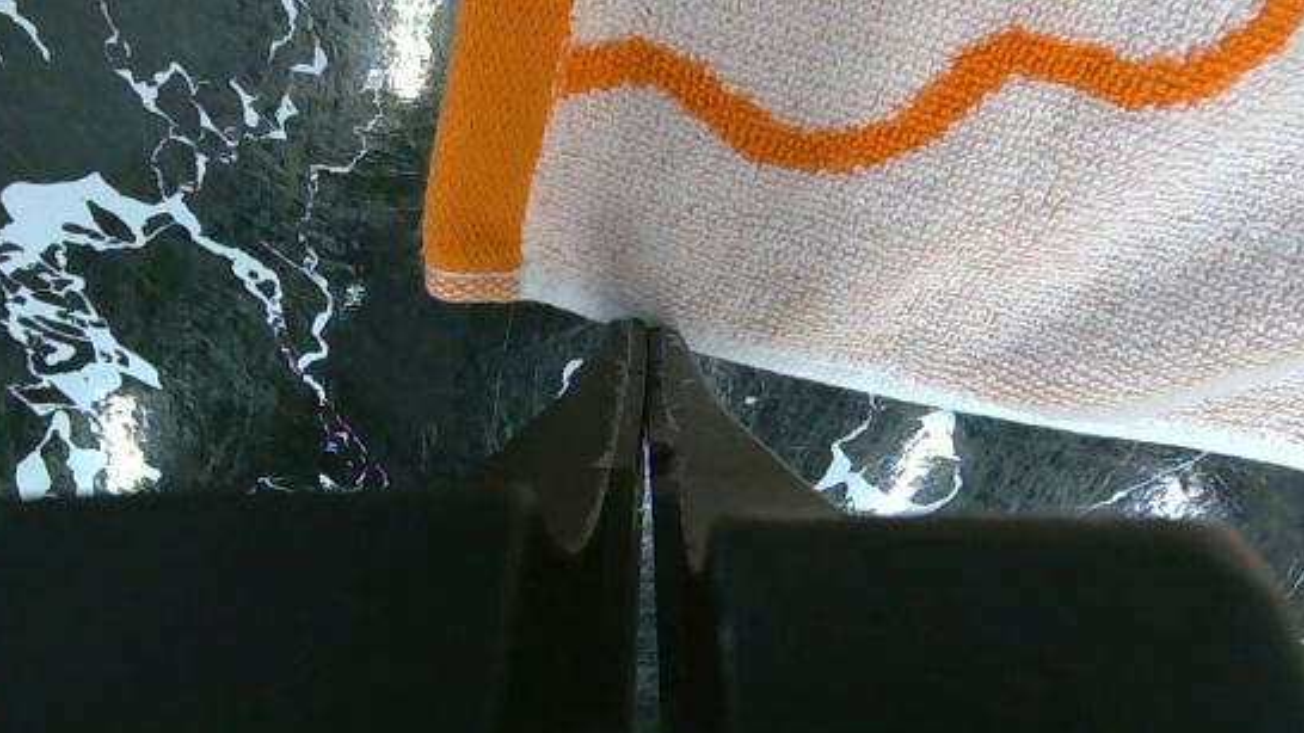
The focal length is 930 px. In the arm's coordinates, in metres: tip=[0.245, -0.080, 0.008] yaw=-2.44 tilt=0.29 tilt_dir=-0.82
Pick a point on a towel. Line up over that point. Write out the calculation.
Towel: at (939, 32)
Where the gripper would land: (648, 353)
Gap right in the picture ≈ 0.036 m
Gap up in the picture ≈ 0.056 m
Picture right, in the arm's axes = (cos(yaw), sin(yaw)) = (cos(-2.44), sin(-2.44)) = (-0.764, -0.645)
Picture up, in the arm's axes = (-sin(yaw), cos(yaw)) = (0.645, -0.764)
Move = gap right · picture right + gap up · picture up = 0.036 · (-0.764, -0.645) + 0.056 · (0.645, -0.764) = (0.009, -0.066) m
Target = tip + move = (0.245, -0.080) + (0.009, -0.066) = (0.254, -0.146) m
Distance to move = √(0.009² + (-0.066)²) = 0.067 m
Lined up before the move (within 0.02 m)? 0.067 ≥ 0.02, so no
